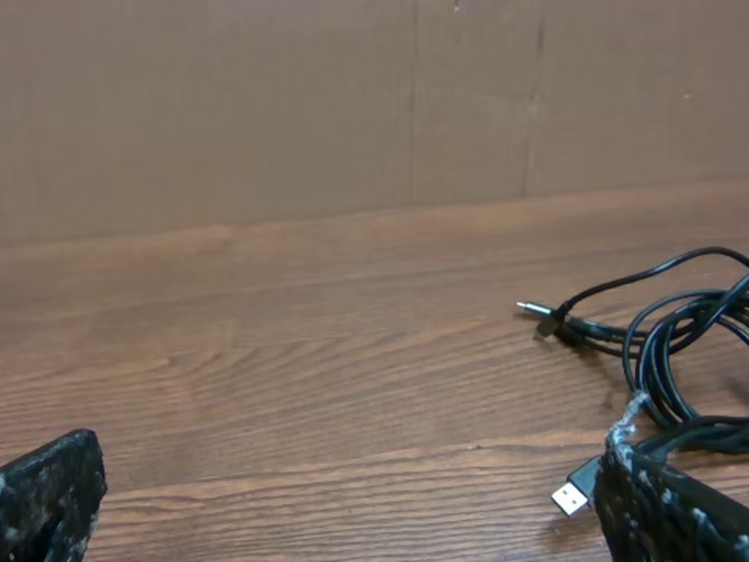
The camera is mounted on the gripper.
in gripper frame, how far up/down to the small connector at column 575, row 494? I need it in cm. 12.5 cm down
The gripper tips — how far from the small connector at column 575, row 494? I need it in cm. about 19.3 cm
